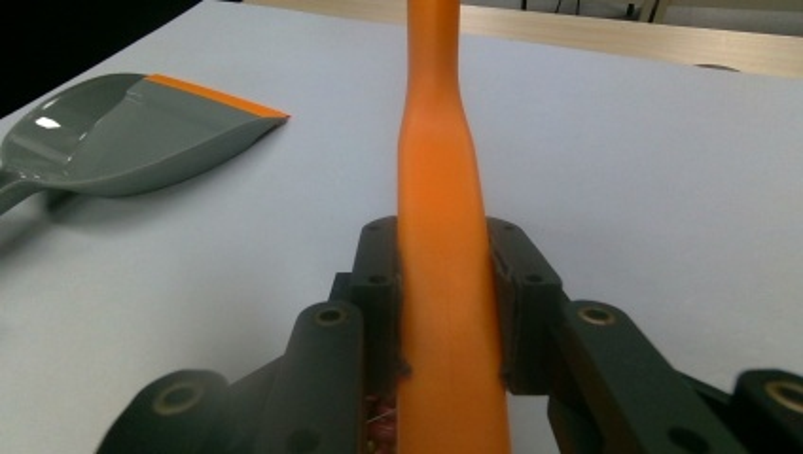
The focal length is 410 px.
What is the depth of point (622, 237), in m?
0.207
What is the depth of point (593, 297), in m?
0.188
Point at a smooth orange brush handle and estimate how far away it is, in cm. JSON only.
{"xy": [453, 407], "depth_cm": 7.4}
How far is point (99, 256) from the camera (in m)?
0.248
